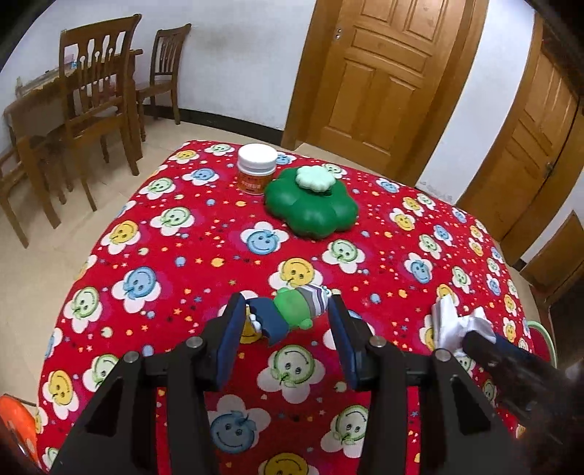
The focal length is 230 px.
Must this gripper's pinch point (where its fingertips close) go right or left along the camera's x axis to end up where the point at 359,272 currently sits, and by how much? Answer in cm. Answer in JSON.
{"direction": "right", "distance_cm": 6.1}

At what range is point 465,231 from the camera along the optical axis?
0.940 feet

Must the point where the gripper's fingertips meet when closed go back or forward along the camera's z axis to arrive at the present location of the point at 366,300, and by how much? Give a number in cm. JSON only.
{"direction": "forward", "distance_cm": 3.9}

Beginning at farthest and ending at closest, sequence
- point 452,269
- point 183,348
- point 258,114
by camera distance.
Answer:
point 258,114
point 452,269
point 183,348

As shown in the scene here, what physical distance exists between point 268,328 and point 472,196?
5.648 ft

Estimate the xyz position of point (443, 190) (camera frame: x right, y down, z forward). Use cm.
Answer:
(106.3, -35.4, 126.1)

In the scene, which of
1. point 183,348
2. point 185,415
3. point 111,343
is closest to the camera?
point 185,415

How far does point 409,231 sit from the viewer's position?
0.242 m

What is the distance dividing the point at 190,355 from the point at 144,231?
0.147 metres

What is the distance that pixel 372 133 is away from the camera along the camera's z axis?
1.402 metres

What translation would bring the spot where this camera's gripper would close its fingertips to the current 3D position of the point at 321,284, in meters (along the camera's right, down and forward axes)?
(0.025, -0.002, 0.042)

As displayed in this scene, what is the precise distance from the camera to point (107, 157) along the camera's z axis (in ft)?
3.483

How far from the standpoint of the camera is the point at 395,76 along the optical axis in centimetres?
105.6

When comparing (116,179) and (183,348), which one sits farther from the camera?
(116,179)

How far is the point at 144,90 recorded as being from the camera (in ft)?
3.509

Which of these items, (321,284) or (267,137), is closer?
(321,284)

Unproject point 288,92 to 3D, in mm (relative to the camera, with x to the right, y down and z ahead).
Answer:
(-6, -971, 1232)

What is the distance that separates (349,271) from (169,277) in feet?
0.474

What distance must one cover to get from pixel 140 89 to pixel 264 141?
1068mm

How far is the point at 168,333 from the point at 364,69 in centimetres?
166.1

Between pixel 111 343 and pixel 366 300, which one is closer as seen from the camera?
pixel 111 343

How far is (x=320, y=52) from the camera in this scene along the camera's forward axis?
3.429 ft

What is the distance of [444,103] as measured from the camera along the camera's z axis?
35.27 inches

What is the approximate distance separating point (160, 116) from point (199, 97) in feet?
1.710

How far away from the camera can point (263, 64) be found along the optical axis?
1129 mm

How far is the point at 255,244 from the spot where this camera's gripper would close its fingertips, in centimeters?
7.0

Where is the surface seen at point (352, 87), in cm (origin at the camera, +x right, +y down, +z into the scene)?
(43.0, -105.4, 122.9)
